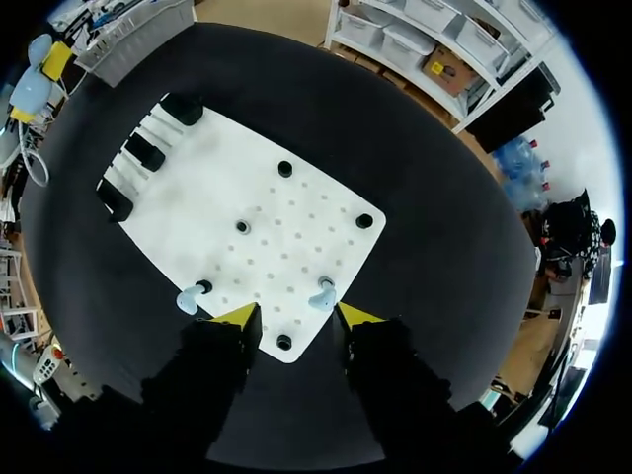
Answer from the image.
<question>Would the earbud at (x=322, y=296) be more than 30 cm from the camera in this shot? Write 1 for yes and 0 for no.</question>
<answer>0</answer>
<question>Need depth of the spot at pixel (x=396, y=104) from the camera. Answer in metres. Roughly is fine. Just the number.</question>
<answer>0.21</answer>
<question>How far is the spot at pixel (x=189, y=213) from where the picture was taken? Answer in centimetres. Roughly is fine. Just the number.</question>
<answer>17</answer>
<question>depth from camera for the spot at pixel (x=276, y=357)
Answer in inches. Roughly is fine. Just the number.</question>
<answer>6</answer>
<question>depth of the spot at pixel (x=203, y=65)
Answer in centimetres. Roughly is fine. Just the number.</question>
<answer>20</answer>
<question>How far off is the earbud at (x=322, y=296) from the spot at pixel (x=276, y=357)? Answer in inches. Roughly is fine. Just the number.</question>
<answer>3</answer>
